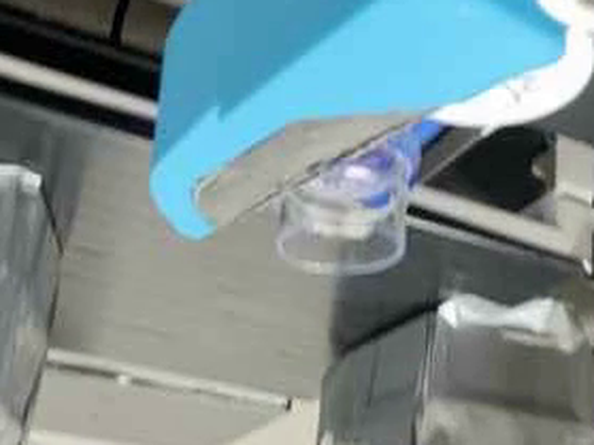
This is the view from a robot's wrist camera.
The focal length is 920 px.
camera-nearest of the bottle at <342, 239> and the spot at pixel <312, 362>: bottle at <342, 239>
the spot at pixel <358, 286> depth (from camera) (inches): 14.2
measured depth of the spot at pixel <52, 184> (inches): 12.1
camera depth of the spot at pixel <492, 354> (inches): 14.5
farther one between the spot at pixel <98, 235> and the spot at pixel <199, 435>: spot at pixel <199, 435>
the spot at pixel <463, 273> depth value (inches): 13.3
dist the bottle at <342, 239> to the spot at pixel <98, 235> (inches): 5.0
